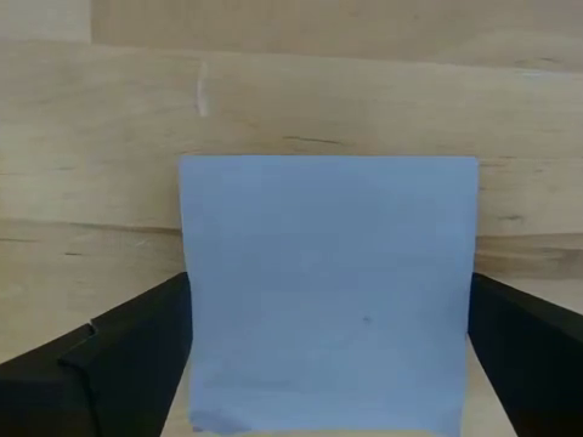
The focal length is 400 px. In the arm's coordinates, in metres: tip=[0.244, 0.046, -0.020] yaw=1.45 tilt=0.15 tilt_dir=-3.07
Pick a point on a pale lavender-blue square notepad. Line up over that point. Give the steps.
Pale lavender-blue square notepad: at (327, 291)
Spot straight below the gripper: (336, 287)
Error right in the image ≈ -0.002 m
Error up in the image ≈ 0.002 m
Image right, in the arm's axes = (cos(yaw), sin(yaw)) = (cos(1.45), sin(1.45)) = (0.121, 0.993)
Image up, in the arm's axes = (-sin(yaw), cos(yaw)) = (-0.993, 0.121)
Move = error right × image right + error up × image up = -0.002 × (0.121, 0.993) + 0.002 × (-0.993, 0.121) = (-0.002, -0.002) m
Goal = tip + move = (0.244, 0.046) + (-0.002, -0.002) = (0.242, 0.044) m
Length of the move = √((-0.002)² + (-0.002)²) = 0.003 m
Lined up before moving (within 0.02 m)? 0.003 < 0.02, so yes
